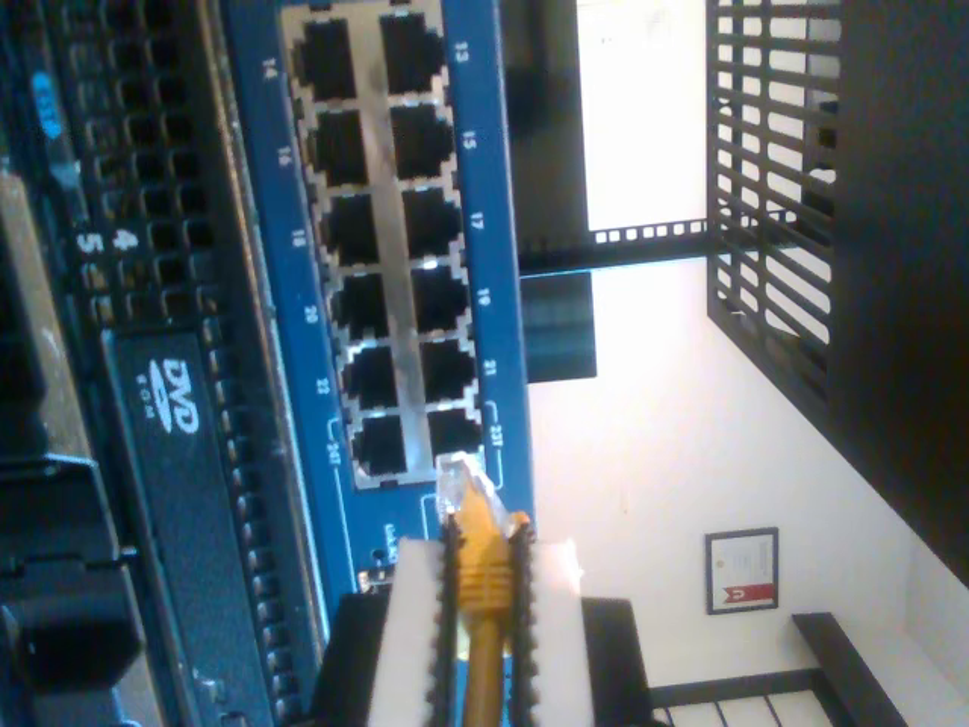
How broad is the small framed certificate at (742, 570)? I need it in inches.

Just about 11.6 inches.

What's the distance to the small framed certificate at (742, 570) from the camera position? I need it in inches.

Close to 150.4 inches.

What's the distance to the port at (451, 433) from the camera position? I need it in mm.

That's 179 millimetres.

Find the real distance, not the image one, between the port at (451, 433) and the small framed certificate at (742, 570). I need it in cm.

Just about 387.9 centimetres.

